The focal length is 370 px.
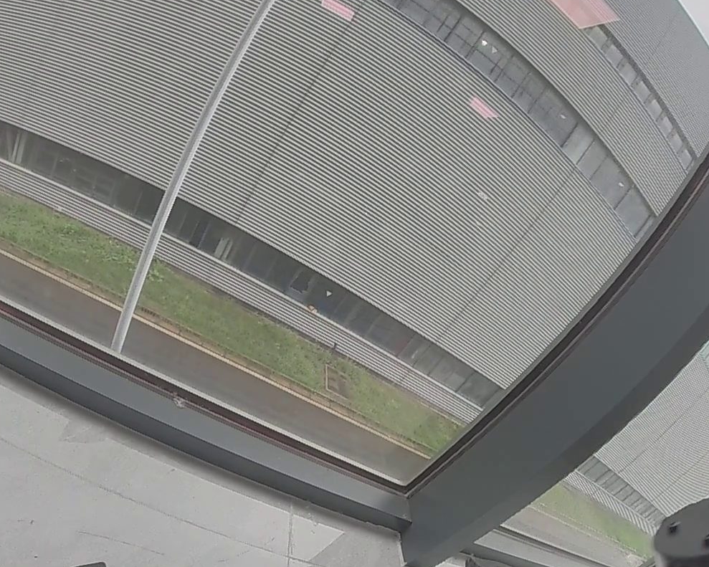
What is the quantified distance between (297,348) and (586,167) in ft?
1.678

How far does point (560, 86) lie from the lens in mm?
478

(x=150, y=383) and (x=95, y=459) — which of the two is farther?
(x=150, y=383)

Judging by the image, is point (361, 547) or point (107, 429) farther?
point (361, 547)

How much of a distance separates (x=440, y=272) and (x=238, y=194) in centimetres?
29.9

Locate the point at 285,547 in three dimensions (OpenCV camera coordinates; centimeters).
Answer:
(-9.4, 40.0, 46.6)

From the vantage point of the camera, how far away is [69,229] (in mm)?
447

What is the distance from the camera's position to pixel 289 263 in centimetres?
52.1

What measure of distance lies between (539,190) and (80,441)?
2.446ft

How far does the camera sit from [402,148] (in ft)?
1.598

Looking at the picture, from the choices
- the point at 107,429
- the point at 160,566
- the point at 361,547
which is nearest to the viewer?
the point at 160,566

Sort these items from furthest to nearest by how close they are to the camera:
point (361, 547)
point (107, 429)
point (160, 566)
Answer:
point (361, 547), point (107, 429), point (160, 566)

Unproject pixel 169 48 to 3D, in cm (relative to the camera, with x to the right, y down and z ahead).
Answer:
(-20.7, -30.3, 40.0)

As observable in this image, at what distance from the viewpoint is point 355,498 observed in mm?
592

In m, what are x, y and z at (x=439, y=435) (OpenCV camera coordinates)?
(0.167, 0.275, 0.658)

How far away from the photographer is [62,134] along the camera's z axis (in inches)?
15.91

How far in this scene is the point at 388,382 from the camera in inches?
23.93

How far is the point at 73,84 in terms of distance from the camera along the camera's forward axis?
38.5 centimetres

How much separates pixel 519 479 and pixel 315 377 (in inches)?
14.36

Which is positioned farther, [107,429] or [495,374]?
[495,374]

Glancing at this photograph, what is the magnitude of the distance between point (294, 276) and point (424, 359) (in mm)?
249

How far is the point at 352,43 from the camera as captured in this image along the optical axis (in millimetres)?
435

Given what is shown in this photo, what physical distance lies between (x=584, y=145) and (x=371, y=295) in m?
0.383
